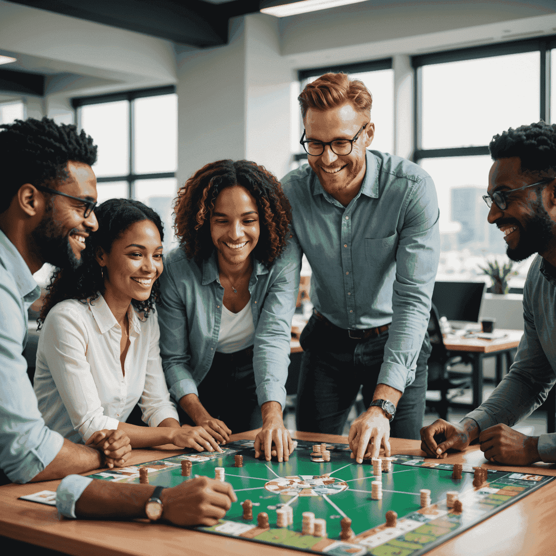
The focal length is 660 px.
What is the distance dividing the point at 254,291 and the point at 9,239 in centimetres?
90

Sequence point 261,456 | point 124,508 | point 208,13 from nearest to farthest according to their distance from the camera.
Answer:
1. point 124,508
2. point 261,456
3. point 208,13

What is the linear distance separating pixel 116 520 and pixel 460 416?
5132 millimetres

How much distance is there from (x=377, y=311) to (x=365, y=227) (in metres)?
0.30

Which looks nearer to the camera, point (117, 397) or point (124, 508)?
point (124, 508)

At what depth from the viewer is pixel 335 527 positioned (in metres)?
1.25

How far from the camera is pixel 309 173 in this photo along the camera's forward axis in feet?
7.92

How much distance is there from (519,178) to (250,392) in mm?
1134

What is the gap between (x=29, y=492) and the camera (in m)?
1.50

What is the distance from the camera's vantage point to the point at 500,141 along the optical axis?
73.3 inches

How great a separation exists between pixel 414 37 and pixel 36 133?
17.6 feet

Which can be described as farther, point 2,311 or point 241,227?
point 241,227

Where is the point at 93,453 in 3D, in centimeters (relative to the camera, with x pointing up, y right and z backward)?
(-44, -47, -168)

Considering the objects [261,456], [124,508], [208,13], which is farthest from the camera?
[208,13]

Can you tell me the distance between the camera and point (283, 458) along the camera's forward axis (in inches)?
69.5

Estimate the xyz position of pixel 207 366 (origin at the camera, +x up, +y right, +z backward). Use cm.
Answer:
(-30, -24, -225)

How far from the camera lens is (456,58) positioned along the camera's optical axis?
268 inches

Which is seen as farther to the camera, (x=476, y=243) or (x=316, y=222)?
(x=476, y=243)

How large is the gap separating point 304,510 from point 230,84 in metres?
6.24

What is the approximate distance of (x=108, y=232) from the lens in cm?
207

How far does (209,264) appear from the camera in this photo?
223cm

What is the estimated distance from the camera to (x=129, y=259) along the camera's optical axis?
2051 mm

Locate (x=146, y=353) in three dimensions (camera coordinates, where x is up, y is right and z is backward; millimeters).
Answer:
(-243, -421, -2121)
